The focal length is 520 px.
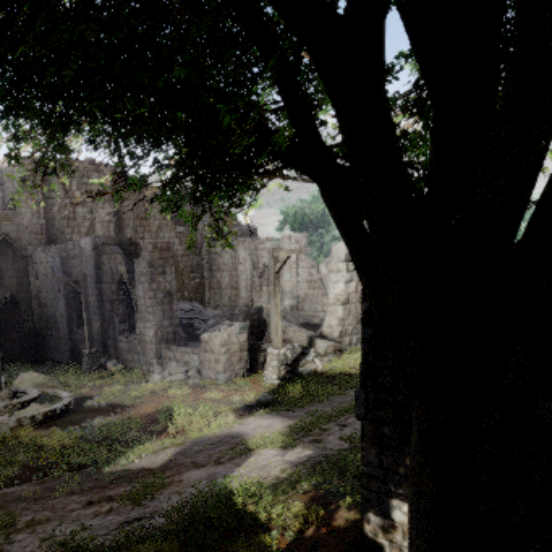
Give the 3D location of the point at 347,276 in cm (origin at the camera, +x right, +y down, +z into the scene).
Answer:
(306, 13, 2386)

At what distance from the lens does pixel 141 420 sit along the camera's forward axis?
48.2ft

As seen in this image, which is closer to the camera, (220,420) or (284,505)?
(284,505)

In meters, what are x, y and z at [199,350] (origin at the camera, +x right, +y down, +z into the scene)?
(-3.02, 2.97, 20.01)

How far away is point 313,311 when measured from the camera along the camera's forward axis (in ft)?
115

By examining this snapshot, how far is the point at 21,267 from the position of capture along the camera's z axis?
32.6 m

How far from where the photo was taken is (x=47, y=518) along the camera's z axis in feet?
28.6

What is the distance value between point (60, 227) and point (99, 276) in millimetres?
10978

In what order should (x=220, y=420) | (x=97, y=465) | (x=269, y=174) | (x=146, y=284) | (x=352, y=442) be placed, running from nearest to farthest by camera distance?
1. (x=269, y=174)
2. (x=97, y=465)
3. (x=352, y=442)
4. (x=220, y=420)
5. (x=146, y=284)

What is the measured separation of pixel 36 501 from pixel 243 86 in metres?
8.59

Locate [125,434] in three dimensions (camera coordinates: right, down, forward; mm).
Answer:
(-4137, 4370, 13429)

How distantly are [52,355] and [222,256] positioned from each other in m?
15.4

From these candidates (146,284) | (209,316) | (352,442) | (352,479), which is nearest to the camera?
(352,479)

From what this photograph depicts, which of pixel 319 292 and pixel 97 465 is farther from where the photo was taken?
pixel 319 292

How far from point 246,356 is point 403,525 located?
12871 millimetres

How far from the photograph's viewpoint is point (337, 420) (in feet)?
45.7

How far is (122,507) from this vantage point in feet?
29.9

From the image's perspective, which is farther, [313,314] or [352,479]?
[313,314]

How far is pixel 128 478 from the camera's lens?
10.4 m

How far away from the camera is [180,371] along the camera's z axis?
65.6 ft

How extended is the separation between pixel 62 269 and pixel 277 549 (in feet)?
82.4

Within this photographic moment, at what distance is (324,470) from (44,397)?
11123 mm

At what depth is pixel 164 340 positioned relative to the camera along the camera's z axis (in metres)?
22.2
